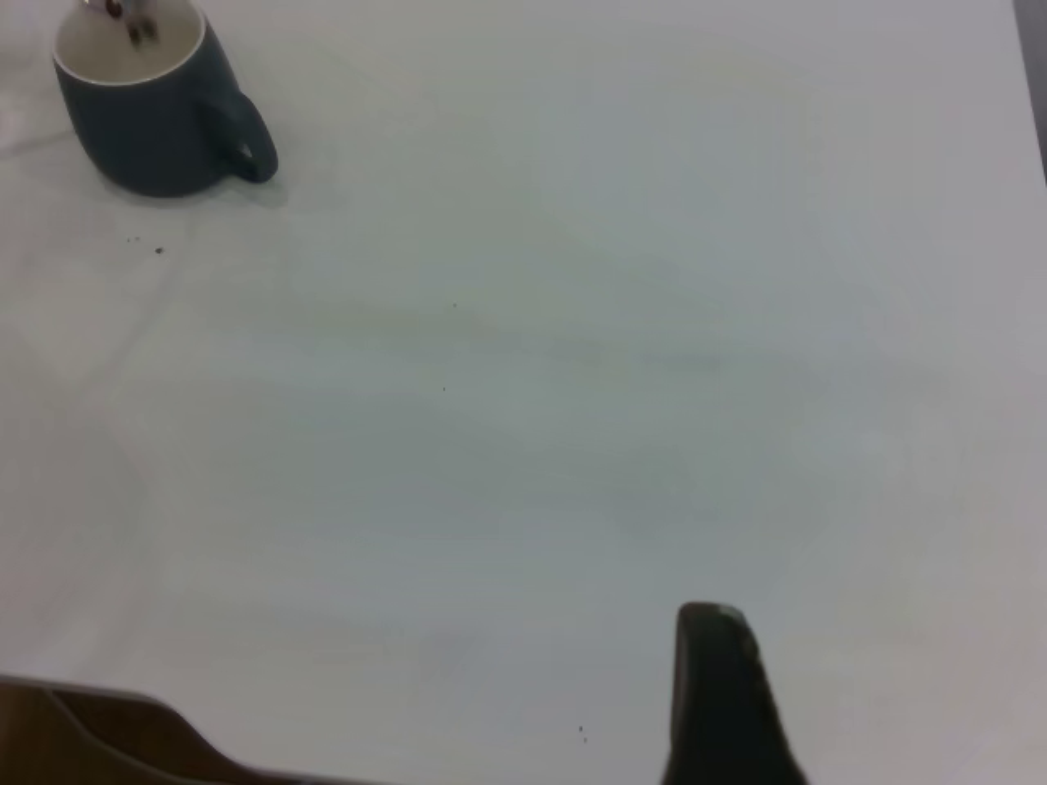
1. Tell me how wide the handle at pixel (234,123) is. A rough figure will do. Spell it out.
twenty-eight millimetres
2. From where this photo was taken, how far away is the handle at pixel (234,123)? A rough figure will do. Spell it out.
five hundred forty-one millimetres
